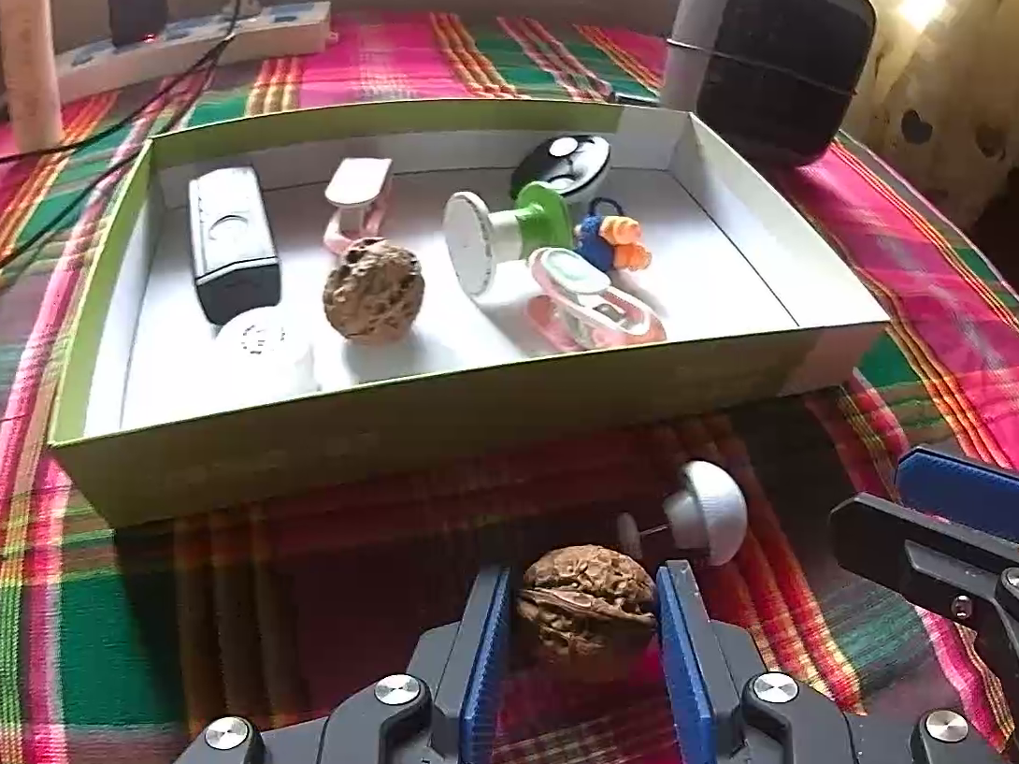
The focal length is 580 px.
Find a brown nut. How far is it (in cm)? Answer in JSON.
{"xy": [585, 616], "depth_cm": 10.7}
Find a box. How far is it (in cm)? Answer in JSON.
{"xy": [762, 309], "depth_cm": 21.5}
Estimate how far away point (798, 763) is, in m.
0.061
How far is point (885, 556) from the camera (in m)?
0.114
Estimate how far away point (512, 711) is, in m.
0.112
